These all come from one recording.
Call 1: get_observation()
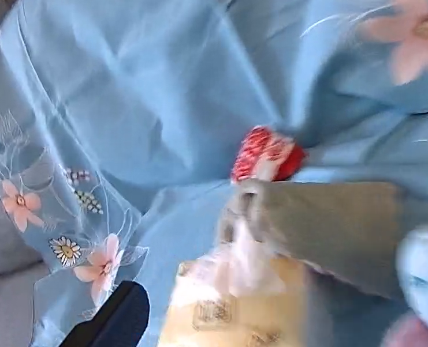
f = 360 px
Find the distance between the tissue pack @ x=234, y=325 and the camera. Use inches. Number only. 7.9
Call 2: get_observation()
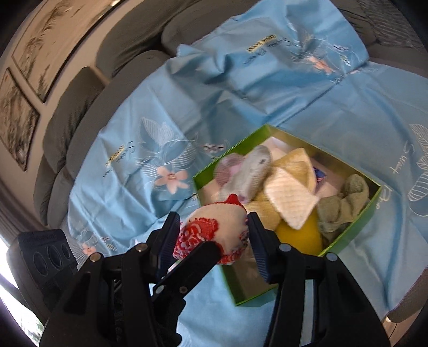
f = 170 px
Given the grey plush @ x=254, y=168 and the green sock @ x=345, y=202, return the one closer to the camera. green sock
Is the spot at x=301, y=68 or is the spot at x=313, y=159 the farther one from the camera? spot at x=301, y=68
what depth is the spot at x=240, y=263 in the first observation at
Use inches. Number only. 8.6
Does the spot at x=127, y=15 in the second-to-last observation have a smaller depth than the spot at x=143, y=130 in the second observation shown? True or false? True.
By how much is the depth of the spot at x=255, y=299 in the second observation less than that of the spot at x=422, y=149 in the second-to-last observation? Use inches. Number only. 5.1
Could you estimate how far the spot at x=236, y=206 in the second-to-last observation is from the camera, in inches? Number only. 10.3
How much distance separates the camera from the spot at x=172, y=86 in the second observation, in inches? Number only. 13.8
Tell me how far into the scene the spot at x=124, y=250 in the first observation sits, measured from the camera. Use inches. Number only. 17.6
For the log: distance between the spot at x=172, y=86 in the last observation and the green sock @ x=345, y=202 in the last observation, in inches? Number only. 15.9
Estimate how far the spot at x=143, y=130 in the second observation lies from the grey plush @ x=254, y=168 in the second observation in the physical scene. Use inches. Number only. 12.4
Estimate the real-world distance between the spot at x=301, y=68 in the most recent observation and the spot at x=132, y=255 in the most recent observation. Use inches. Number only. 19.4
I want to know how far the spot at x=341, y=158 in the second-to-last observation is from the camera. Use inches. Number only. 11.6
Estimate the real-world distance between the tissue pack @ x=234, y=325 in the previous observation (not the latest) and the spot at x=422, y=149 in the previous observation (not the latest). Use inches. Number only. 7.9
